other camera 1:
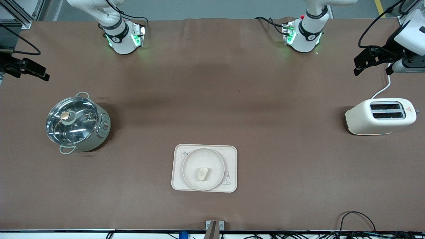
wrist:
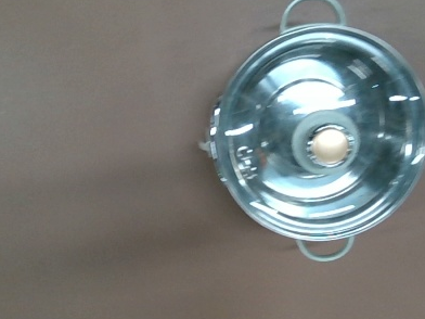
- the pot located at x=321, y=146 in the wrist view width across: 25.1 centimeters
